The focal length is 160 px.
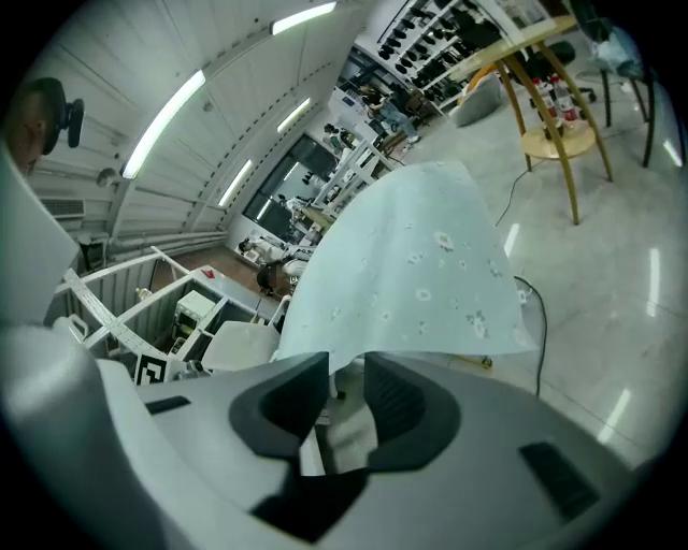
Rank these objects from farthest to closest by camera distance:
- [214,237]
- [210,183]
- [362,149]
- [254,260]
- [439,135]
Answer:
1. [254,260]
2. [214,237]
3. [210,183]
4. [439,135]
5. [362,149]

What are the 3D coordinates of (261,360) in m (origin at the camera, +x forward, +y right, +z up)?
(0.846, -0.500, -0.535)

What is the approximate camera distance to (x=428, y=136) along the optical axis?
216.7 cm

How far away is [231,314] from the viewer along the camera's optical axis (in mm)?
1477

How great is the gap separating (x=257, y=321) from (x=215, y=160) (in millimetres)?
3168

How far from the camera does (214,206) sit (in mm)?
3208

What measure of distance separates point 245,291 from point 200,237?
2408 millimetres

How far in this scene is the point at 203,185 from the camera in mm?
2379

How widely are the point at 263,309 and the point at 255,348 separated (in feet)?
3.063

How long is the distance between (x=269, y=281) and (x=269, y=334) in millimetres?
487

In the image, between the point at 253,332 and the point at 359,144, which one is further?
the point at 359,144

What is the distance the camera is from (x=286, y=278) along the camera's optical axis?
148.0 cm

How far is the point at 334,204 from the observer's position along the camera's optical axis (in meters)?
1.879

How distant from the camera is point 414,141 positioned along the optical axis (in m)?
2.613

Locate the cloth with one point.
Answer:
(419, 259)

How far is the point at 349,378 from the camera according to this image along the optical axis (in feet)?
3.235

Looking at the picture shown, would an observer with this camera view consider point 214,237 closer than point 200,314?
No

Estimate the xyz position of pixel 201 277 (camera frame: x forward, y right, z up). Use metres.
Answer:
(1.424, -1.553, -0.060)
